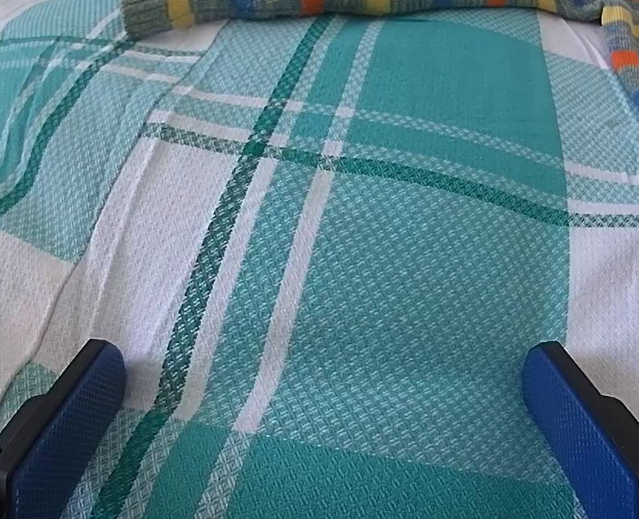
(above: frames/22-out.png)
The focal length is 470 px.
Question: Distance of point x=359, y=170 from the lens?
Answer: Roughly 0.129 metres

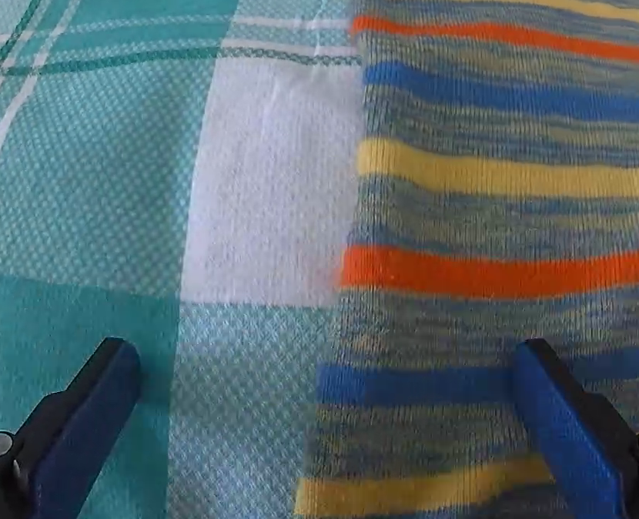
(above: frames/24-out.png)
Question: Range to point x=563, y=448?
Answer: Roughly 0.081 metres

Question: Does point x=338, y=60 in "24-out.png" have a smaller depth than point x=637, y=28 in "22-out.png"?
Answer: Yes

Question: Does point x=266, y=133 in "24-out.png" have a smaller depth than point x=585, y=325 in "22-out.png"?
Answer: No

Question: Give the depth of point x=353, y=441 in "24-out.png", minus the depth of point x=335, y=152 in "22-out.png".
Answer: -0.027 metres

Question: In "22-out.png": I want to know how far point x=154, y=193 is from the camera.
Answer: Roughly 0.124 metres

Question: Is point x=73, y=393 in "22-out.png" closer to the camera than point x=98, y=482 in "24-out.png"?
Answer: Yes

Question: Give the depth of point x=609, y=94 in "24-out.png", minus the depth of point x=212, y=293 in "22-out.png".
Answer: 0.024 metres

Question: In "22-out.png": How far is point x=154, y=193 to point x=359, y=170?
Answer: Roughly 0.057 metres

